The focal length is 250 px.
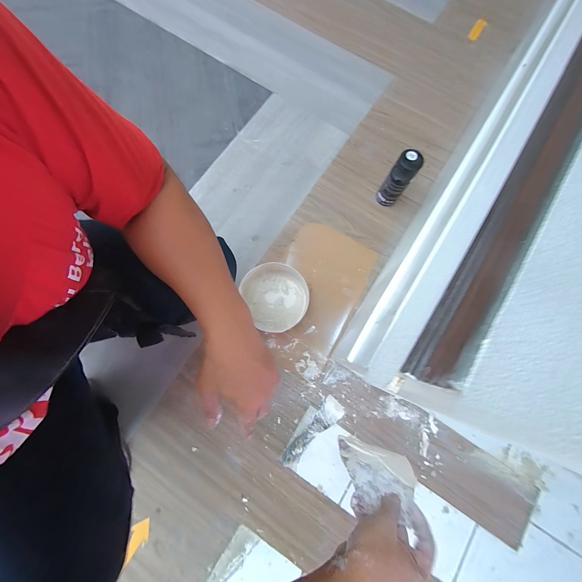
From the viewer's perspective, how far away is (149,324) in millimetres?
379

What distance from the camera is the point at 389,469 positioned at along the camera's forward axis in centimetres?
40.2

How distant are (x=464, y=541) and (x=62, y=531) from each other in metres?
0.789

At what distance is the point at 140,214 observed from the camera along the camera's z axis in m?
0.294

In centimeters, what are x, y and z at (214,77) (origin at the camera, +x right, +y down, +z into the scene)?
(-26.1, -72.8, 86.3)

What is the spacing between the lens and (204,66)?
86.7cm

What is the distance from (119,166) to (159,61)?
94.9 centimetres

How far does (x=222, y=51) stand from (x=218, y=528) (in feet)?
4.696

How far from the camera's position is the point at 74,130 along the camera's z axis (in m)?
0.199

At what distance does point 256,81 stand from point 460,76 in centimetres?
72.5

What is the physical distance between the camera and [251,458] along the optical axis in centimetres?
61.4

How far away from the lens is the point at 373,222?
0.755 metres

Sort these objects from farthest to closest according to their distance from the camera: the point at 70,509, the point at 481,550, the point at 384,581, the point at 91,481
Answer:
the point at 481,550 > the point at 91,481 > the point at 70,509 > the point at 384,581

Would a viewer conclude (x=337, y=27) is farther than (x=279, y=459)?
Yes

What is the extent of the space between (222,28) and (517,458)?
1594mm

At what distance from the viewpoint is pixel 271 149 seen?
79.6 cm

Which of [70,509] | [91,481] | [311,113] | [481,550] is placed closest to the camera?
[70,509]

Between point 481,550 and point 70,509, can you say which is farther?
point 481,550

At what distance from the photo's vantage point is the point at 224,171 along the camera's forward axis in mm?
774

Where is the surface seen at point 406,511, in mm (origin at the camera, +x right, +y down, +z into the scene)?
(160, 307, 352)

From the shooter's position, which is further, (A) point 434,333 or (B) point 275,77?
(B) point 275,77

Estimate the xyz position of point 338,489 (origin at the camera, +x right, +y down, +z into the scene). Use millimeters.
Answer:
(114, 481, 613)

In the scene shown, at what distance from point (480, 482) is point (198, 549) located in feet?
2.245
